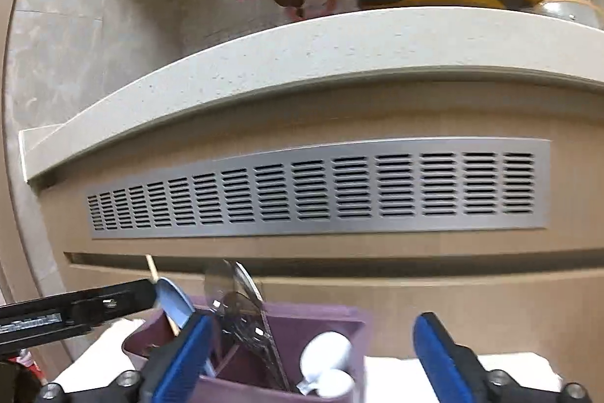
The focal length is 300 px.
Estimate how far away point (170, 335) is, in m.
0.241
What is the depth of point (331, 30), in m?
0.192
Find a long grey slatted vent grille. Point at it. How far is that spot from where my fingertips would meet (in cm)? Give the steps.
Where the fingertips would meet: pixel (315, 315), depth: about 12.9 cm
Long grey slatted vent grille: pixel (443, 182), depth: about 22.9 cm
Ahead = object depth - fingertip depth = 22.9 - 12.9 = 10.0 cm
Right of the fingertips: about 10.5 cm
Down from the fingertips: about -7.7 cm
Total distance = sqrt(ahead^2 + right^2 + down^2) = sqrt(10.0^2 + 10.5^2 + (-7.7)^2) = 16.4 cm
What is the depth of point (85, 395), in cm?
6.1
